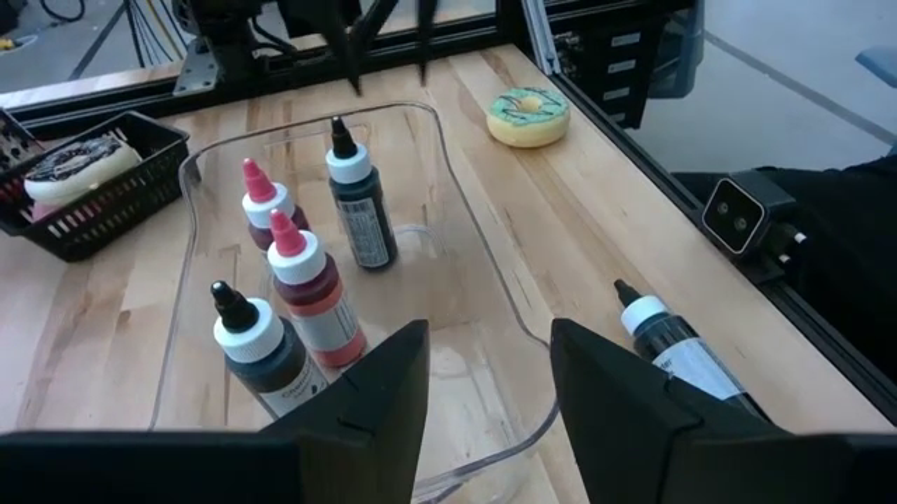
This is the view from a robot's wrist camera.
Report the vector from the camera to the donut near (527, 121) as three numbers in m, with axes x right, y up, z forward. Answer: (0.072, 0.130, 0.435)
Give the dark bottle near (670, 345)'s coordinates in the camera frame, in m, with axes x right, y up, z forward. Answer: (0.123, -0.050, 0.254)
